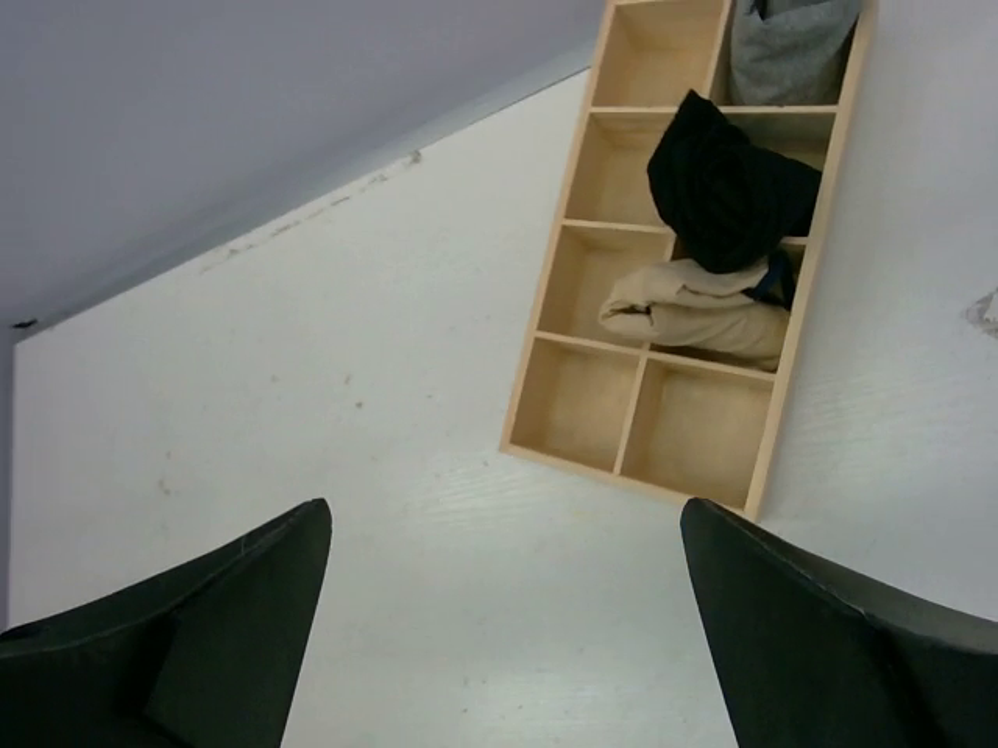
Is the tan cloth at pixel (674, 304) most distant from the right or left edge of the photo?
left
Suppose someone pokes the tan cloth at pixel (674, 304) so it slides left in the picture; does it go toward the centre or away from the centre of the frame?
toward the centre
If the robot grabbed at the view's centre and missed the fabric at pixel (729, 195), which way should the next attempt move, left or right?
right
